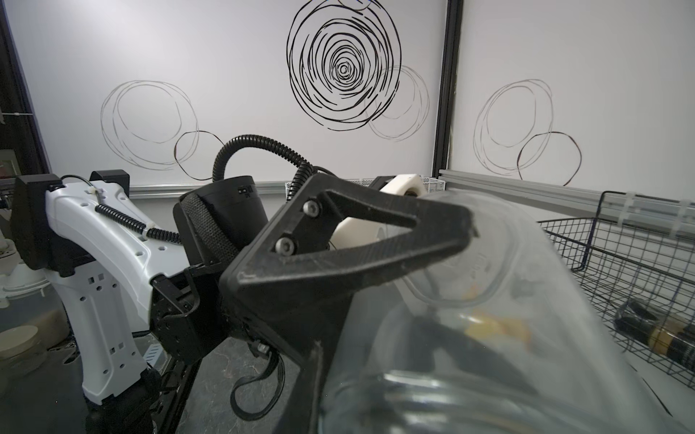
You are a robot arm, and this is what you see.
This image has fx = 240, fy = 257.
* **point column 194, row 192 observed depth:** 0.167 meters
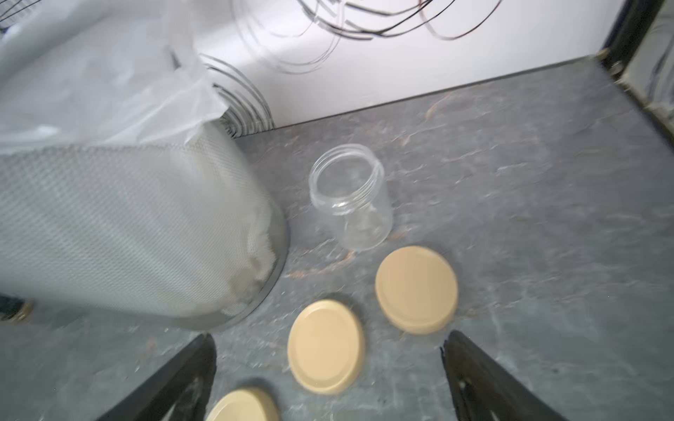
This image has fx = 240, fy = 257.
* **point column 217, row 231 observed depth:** 0.230 meters
